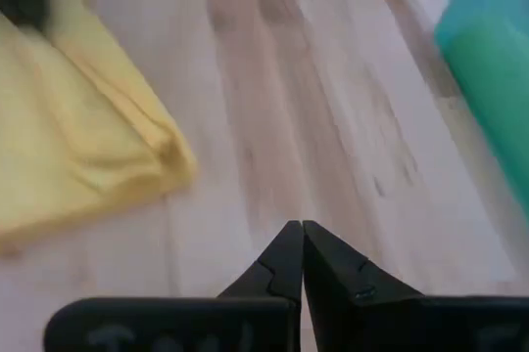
For a straight-on approach to the towel at (65, 147), shift the end effector 5.1 inches to the left and 0.3 inches up.
Along where the gripper points, the separation between its tips and the towel at (65, 147) is 3.2 inches.
